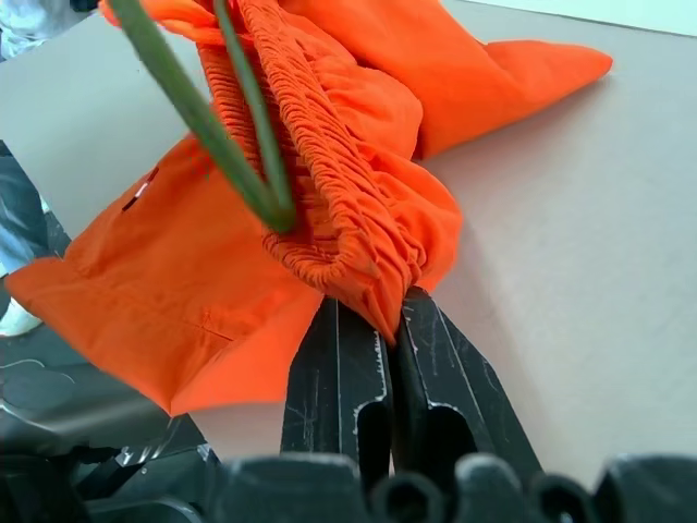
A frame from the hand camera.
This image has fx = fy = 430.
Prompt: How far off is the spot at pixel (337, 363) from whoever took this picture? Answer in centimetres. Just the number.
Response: 6

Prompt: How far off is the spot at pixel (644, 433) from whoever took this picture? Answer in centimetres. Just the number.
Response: 17

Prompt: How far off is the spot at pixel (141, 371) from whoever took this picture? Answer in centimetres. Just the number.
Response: 20

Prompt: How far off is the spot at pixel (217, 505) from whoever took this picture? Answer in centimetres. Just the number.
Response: 4

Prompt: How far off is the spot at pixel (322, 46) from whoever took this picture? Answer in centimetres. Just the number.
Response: 15

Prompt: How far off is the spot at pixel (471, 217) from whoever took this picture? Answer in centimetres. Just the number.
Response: 25

